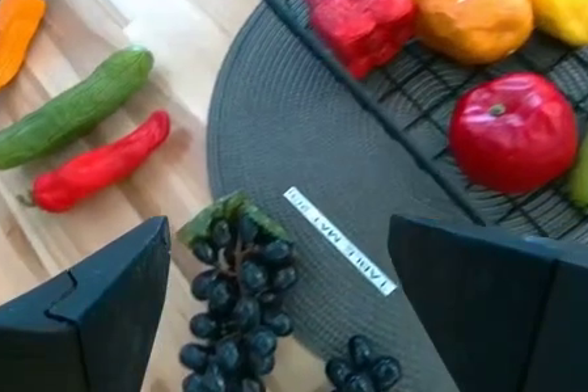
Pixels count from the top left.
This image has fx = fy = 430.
1. Cropping slivers off the image's upper edge, which object is lost sooner, the red pepper at pixel [359, 15] or the red apple?
the red pepper
2. With y growing downward, would a filter keeping objects whose y is greater than the y of the red apple keep the orange fruit at pixel [466, 1]?
no
3. Pulling a string tight with the red pepper at pixel [359, 15] as the anchor and the orange fruit at pixel [466, 1] as the far end, which way does it stretch in the image, left or right?
right
4. If x runs from the photo's left edge rightward, is the orange fruit at pixel [466, 1]'s x minus the red pepper at pixel [359, 15]'s x positive?
yes
5. As seen from the camera, a string stretched from the gripper to the red apple would run in which direction, left or right?
right
